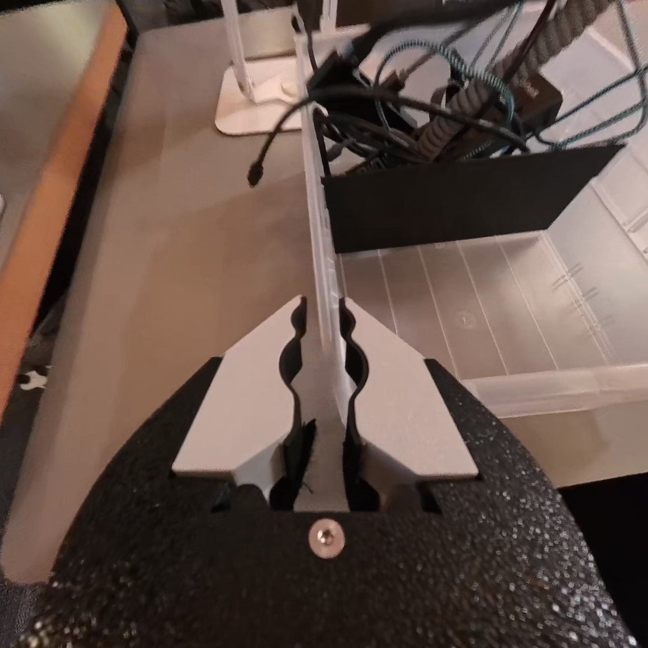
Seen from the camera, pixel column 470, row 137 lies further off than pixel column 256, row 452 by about 12 cm.
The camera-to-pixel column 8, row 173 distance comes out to 27 cm.
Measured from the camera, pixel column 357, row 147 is 22 cm away.
